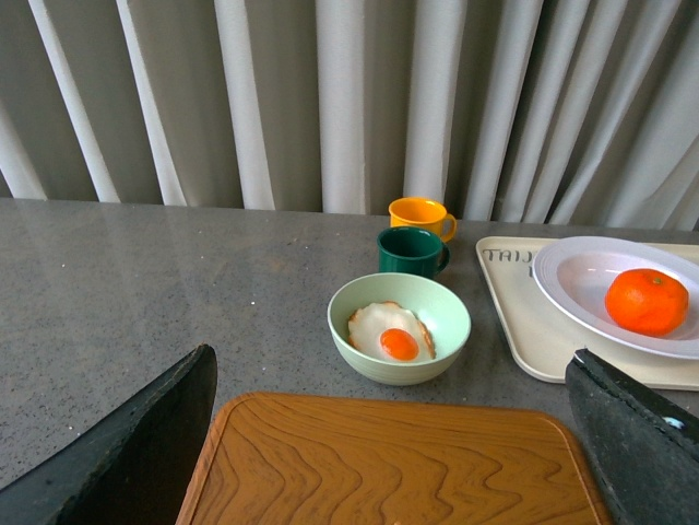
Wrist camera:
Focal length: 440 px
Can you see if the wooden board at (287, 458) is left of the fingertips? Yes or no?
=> yes
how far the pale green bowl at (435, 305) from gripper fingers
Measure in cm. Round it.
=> about 35 cm
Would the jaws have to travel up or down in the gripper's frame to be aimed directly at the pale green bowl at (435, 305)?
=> down
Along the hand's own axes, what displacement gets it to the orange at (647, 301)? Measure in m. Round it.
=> 0.29 m right, 0.17 m down, 0.28 m forward
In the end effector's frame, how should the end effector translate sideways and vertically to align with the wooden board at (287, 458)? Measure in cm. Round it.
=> 5 cm left, 21 cm down
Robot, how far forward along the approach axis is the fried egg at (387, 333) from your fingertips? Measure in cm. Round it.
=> about 26 cm
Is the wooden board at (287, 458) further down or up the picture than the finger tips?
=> down
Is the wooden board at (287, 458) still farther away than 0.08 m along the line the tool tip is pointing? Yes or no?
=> yes
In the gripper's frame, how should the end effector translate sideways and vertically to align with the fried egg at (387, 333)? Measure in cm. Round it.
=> 3 cm right, 19 cm down
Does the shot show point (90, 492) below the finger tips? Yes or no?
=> yes
